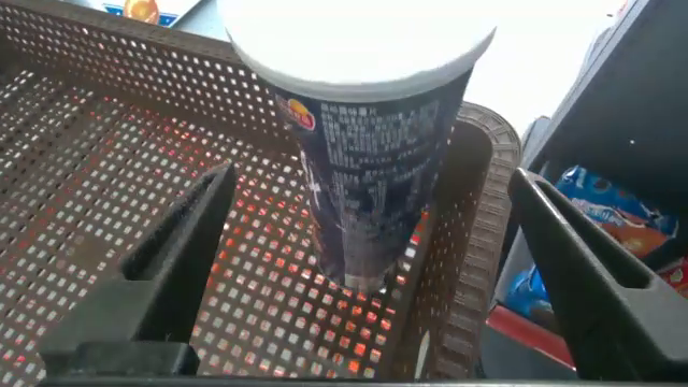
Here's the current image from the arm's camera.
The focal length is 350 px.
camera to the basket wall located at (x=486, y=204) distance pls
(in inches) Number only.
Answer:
8.1
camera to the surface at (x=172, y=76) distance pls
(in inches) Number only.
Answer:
12.4
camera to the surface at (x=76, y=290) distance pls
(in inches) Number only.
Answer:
10.8
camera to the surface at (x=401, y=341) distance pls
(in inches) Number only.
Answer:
9.6
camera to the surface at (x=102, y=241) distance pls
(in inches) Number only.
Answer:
11.6
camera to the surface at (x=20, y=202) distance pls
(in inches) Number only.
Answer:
12.5
